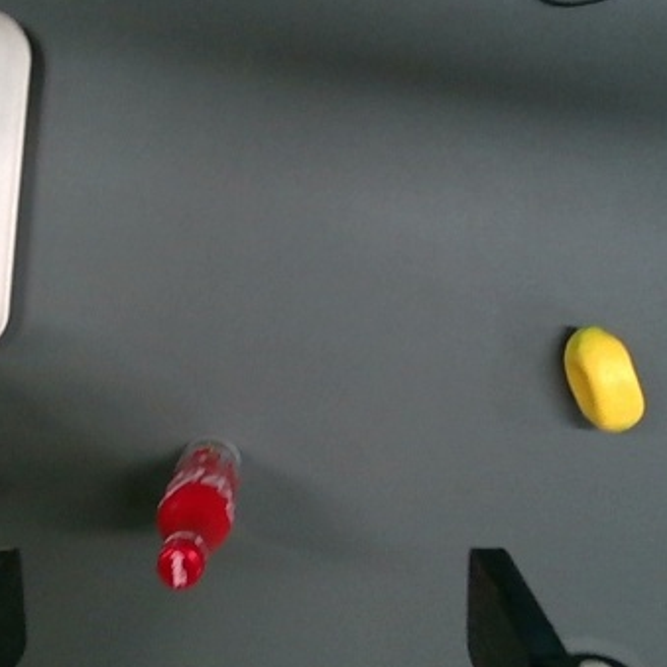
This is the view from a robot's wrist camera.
Q1. To close the gap between the yellow fruit @ <601, 372> and the red bottle @ <199, 504> by moving only the yellow fruit @ <601, 372>, which way should the arm slide it in the image, right or left?
A1. Left.

Q2. To place a cup beside the yellow fruit @ <601, 372> on the side away from the red bottle @ <199, 504>, should it go right or left of the yellow fruit @ <601, 372> in the image?
A2. Right.

